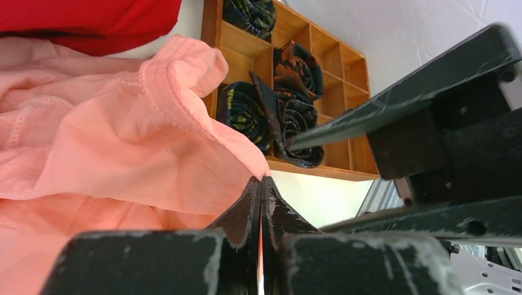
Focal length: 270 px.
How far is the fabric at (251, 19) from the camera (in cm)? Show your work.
Actual size: about 7.1 cm
Edge pixels: (223, 19), (276, 19)
Size in the image = 276 - 223 = 53 px
Distance from the camera = focal length * actual size / size in the image = 270 * 7.1 / 53 = 36.2 cm
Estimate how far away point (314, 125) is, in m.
0.378
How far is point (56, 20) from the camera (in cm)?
17.9
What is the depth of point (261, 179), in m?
0.136
